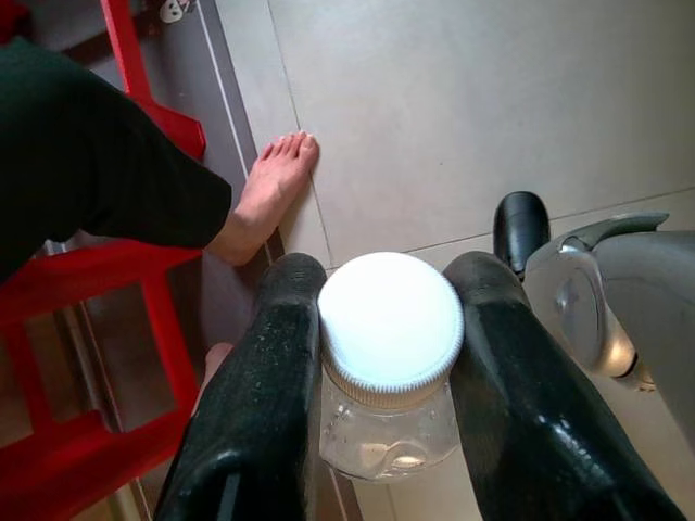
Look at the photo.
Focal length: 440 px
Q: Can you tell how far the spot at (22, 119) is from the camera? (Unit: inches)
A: 11.8 in
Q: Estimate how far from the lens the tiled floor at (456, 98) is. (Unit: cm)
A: 63.4 cm
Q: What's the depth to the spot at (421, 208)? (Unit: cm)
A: 66.2 cm
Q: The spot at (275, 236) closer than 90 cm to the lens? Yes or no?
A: Yes
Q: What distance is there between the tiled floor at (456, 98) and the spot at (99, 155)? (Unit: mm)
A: 477 mm
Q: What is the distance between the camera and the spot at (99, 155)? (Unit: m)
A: 0.356 m
